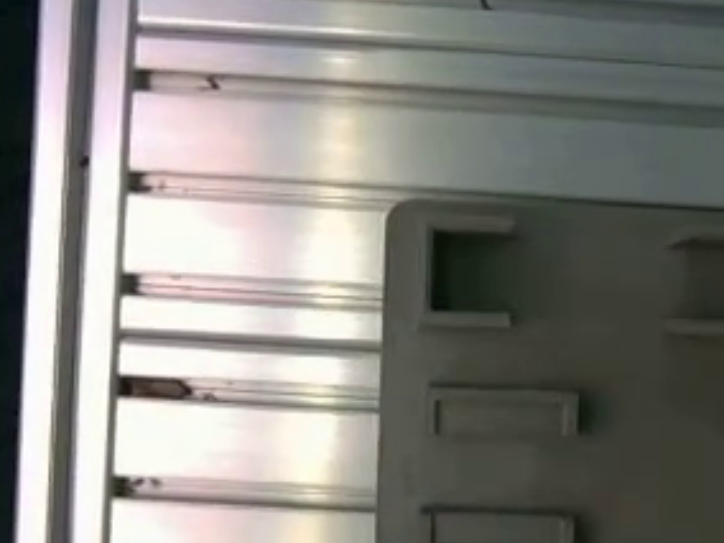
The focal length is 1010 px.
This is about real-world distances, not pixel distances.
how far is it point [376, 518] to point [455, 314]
9.2 centimeters.
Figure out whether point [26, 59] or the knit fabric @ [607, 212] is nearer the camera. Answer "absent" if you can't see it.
absent
